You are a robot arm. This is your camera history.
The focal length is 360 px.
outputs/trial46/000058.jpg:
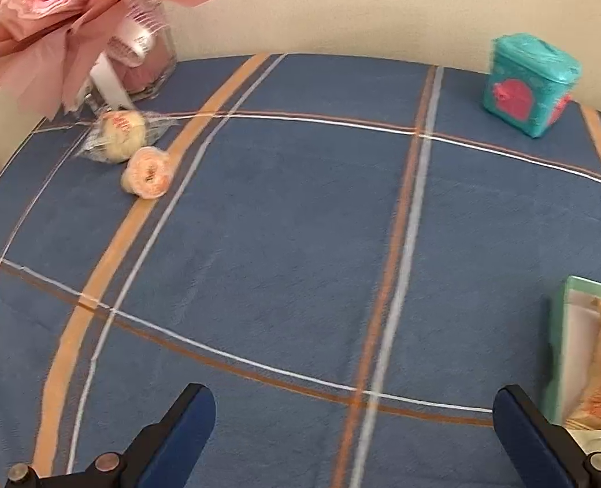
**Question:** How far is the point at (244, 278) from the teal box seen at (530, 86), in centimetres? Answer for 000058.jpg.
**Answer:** Best guess: 30.2 cm.

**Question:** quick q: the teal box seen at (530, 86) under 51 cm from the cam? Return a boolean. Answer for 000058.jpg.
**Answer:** True

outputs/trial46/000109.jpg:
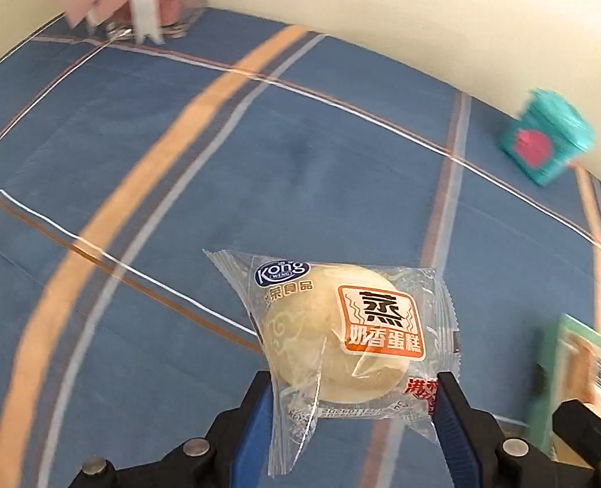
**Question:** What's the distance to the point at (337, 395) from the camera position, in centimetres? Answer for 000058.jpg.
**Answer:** 19.2 cm or so.

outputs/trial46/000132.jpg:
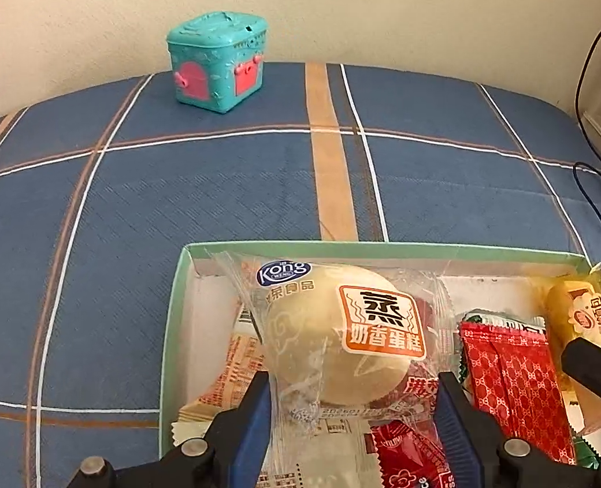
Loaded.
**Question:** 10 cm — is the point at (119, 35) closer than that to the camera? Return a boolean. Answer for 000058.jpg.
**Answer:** False

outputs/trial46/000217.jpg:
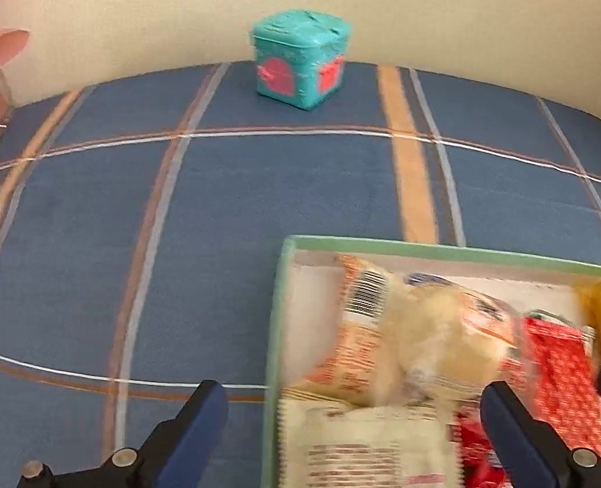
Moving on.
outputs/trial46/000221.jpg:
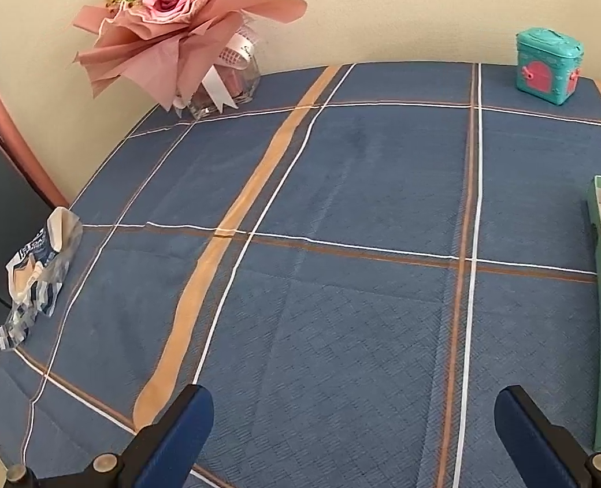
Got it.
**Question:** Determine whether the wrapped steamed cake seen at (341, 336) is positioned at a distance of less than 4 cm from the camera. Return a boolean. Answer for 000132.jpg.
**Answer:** False

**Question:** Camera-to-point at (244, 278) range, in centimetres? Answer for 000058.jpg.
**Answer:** 24.4 cm from the camera.

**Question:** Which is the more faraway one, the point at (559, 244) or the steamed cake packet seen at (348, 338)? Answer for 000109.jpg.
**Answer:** The point at (559, 244) lies farther out.

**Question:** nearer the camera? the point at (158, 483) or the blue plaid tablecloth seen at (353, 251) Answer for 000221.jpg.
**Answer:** Going with the point at (158, 483).

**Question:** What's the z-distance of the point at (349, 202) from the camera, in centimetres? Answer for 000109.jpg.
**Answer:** I'd estimate 26.7 cm.

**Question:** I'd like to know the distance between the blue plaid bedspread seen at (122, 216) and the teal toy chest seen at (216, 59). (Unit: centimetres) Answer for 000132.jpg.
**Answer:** That's roughly 15.6 cm.

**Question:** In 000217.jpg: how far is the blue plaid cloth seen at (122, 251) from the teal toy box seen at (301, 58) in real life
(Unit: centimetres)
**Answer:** roughly 22.5 cm

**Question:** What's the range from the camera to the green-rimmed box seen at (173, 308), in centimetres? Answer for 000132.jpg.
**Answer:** Looks like 17.5 cm.

